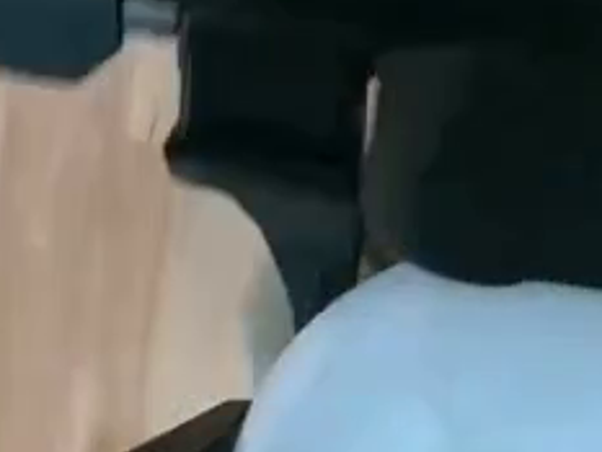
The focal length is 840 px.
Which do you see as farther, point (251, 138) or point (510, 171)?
point (251, 138)

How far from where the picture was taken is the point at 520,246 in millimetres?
76

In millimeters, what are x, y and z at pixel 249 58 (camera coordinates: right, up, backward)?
(-6, 23, -120)

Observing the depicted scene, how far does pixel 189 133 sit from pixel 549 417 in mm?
71

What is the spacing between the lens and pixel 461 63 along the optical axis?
0.07 meters

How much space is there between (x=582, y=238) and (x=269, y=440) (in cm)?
3.7

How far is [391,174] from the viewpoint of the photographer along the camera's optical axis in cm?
7.6

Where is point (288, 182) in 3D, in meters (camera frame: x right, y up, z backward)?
(-0.001, 0.007, -0.130)

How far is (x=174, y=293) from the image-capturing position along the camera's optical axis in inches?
8.55

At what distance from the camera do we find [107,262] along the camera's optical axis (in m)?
0.22

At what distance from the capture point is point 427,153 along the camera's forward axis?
0.238 feet

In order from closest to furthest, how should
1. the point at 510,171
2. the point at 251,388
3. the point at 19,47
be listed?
the point at 510,171 → the point at 19,47 → the point at 251,388

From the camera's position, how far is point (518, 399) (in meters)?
0.08

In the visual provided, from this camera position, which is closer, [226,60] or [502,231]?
[502,231]

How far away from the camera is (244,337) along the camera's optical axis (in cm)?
21.1

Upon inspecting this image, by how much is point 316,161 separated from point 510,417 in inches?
2.37

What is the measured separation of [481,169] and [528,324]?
17 millimetres

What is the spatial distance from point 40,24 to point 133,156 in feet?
0.34

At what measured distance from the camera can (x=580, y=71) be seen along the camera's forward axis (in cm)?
6.5

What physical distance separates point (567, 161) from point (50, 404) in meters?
0.18

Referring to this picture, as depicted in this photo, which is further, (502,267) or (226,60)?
(226,60)

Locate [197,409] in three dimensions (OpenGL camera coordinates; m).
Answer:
(-0.024, -0.045, -0.212)

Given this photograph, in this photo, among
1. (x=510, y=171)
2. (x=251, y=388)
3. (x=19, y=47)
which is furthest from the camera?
(x=251, y=388)
